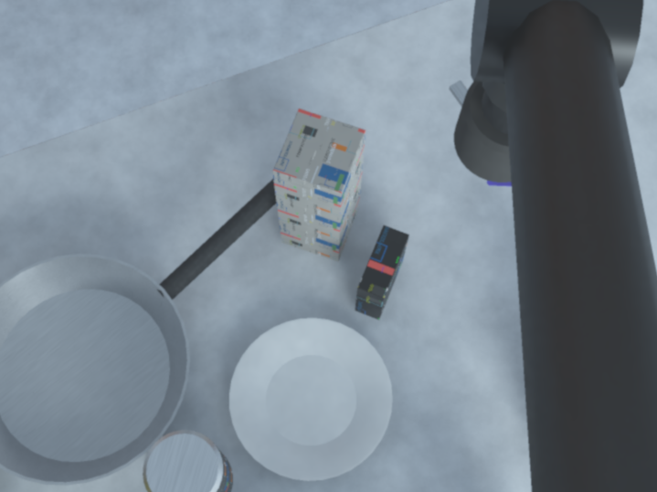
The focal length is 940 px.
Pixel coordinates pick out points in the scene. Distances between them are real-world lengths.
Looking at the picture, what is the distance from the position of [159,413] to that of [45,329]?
158 millimetres

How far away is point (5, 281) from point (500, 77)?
2.130 ft

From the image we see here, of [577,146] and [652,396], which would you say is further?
[577,146]

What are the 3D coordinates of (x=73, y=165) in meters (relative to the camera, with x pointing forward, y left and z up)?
(1.092, 0.294, 0.093)

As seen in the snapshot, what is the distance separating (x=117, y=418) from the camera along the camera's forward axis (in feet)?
3.257

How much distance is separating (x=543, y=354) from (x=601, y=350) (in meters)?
0.024

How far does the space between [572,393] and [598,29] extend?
0.780 feet

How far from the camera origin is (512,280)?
3.437 ft

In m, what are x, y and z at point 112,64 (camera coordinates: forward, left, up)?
(1.825, 0.416, 0.351)

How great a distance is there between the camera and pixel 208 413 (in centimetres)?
99.9

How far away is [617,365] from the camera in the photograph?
343mm

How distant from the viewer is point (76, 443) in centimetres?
98.4

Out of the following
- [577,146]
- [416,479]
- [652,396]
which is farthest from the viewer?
[416,479]

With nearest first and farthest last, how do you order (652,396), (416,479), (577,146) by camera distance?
1. (652,396)
2. (577,146)
3. (416,479)

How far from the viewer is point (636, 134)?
43.60 inches

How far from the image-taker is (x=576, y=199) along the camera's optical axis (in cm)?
40.3

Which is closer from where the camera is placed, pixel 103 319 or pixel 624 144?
pixel 624 144

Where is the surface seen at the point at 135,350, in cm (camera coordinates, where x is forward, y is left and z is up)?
(101.6, 20.7, -11.3)

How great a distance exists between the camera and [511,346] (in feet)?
3.356

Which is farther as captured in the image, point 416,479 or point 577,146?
point 416,479

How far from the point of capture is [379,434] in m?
0.973

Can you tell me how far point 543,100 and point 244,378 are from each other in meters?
0.611

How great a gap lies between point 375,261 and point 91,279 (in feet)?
1.026
